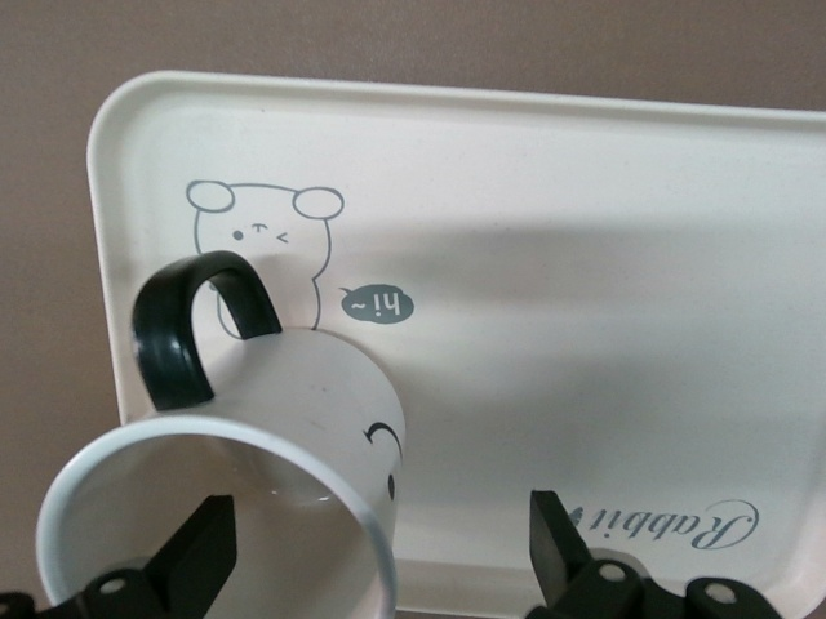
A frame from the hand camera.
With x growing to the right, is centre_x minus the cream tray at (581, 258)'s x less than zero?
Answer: Yes.
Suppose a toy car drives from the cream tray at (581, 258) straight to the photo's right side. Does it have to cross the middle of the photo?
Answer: No.
